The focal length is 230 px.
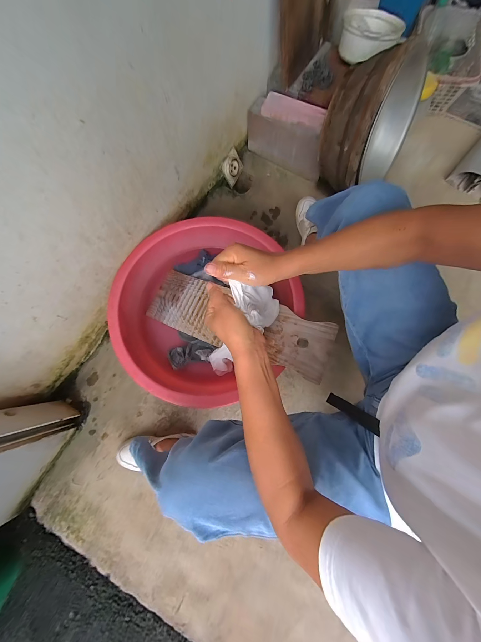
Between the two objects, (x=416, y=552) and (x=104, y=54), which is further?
(x=104, y=54)

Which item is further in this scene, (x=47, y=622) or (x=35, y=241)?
(x=47, y=622)

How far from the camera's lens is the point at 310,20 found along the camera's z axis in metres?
0.725

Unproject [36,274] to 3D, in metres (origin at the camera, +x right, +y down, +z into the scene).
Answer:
(-0.424, -0.097, 0.486)

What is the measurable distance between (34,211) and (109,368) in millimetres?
506

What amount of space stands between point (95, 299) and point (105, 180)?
32.3cm

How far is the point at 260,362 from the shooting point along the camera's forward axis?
0.313 metres

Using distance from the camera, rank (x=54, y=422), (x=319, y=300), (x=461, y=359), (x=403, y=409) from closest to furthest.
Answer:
(x=461, y=359) → (x=403, y=409) → (x=54, y=422) → (x=319, y=300)

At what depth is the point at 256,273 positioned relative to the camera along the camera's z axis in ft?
1.095

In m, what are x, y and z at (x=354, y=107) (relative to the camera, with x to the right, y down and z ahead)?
(0.306, -0.574, 0.631)

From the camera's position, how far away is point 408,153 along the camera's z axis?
0.893 metres

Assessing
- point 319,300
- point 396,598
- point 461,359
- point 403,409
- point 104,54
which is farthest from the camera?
point 319,300

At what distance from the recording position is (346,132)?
65.9 cm

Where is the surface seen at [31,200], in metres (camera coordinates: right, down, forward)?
(-0.365, -0.211, 0.410)

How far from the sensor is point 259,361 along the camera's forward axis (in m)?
0.313

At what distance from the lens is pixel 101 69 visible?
1.295 ft

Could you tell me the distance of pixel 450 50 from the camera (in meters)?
0.918

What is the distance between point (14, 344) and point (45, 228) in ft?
0.888

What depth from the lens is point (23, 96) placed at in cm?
33.9

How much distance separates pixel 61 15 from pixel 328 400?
31.32 inches

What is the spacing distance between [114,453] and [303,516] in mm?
695

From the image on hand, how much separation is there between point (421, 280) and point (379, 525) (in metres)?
0.345

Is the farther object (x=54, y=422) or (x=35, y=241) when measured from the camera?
(x=54, y=422)
